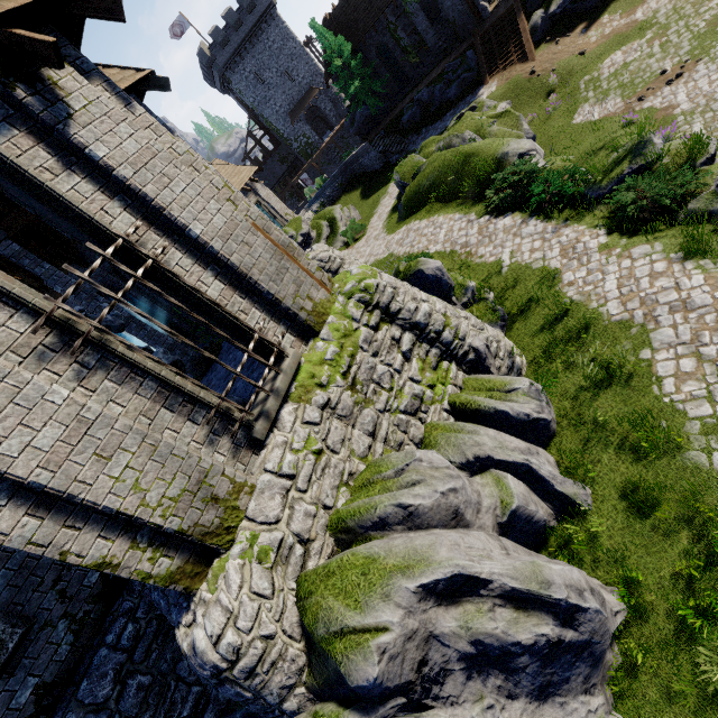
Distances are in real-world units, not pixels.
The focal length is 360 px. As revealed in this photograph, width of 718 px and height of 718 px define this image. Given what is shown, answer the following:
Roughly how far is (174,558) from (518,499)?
5336 millimetres

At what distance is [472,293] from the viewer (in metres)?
11.5

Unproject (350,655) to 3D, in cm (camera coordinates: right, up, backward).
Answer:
(-9, -332, -402)

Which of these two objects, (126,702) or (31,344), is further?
(126,702)

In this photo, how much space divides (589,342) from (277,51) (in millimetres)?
56291

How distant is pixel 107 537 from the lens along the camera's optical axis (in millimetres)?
4176

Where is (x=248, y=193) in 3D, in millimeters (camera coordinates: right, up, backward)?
(-9080, 13598, -29500)

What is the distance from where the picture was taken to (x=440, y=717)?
436 cm

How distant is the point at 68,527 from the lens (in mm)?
3977

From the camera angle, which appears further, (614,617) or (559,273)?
(559,273)

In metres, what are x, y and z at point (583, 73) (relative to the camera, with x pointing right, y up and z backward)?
(12.73, 16.15, -20.31)

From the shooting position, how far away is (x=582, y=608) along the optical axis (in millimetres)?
4574

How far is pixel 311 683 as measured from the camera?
437 centimetres

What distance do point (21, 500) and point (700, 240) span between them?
13.0 m

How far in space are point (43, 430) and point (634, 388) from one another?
31.9 feet

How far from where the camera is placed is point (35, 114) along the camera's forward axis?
461 centimetres

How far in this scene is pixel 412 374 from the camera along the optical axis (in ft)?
24.9

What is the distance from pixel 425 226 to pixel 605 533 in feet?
46.5

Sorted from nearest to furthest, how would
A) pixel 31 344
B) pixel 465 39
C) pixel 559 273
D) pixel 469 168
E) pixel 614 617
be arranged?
1. pixel 31 344
2. pixel 614 617
3. pixel 559 273
4. pixel 469 168
5. pixel 465 39

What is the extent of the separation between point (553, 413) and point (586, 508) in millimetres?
2017

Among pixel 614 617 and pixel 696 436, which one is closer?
pixel 614 617

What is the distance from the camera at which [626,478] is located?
661cm

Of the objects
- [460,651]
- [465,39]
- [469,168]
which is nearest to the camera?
[460,651]
